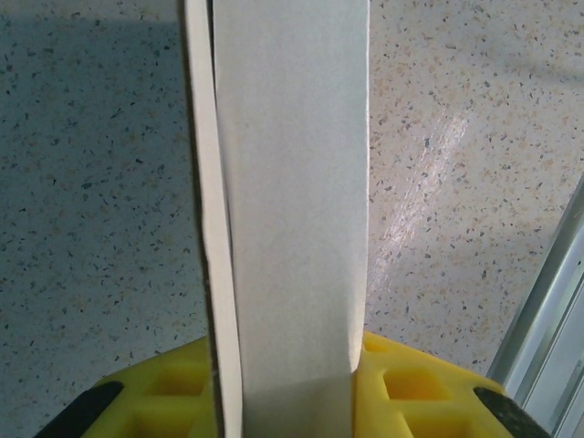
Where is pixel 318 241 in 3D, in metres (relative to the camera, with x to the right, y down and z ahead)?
(0.005, 0.004, 0.063)

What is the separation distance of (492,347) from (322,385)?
19.6 cm

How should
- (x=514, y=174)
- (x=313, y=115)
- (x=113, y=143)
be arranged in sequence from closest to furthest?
(x=313, y=115), (x=113, y=143), (x=514, y=174)

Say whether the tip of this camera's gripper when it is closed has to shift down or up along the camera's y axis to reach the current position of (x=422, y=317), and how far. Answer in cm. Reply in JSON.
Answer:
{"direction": "down", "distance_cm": 2.4}

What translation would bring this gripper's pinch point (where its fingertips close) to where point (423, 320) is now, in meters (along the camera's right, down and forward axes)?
(0.076, 0.026, 0.115)

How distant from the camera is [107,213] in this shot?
0.606ft

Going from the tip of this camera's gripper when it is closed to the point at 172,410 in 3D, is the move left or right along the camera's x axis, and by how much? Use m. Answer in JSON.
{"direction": "left", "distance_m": 0.021}

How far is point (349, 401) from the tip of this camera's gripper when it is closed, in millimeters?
29

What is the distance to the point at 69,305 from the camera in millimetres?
187

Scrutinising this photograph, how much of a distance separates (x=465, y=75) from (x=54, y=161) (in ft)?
0.742

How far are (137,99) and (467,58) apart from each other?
0.181 meters

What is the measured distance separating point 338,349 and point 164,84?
0.168m

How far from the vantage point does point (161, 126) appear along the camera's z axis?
184mm

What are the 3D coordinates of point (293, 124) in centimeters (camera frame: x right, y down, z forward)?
(0.0, -1.6, 6.1)

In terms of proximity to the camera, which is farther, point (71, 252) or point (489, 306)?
point (489, 306)

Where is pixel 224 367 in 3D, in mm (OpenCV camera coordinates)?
(-11, 24, 58)

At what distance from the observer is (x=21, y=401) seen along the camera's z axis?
0.188 meters

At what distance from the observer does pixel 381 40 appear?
19.2 cm

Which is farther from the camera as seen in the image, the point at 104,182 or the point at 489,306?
the point at 489,306

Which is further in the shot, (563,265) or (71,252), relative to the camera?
(563,265)

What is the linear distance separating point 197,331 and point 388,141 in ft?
0.488

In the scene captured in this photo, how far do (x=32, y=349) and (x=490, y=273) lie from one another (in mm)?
260

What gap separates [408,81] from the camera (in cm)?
19.6

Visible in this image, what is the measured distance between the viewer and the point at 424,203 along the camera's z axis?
0.664 feet

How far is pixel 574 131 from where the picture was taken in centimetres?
20.8

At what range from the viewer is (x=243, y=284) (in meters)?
0.062

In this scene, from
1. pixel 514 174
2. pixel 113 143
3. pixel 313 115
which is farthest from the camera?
pixel 514 174
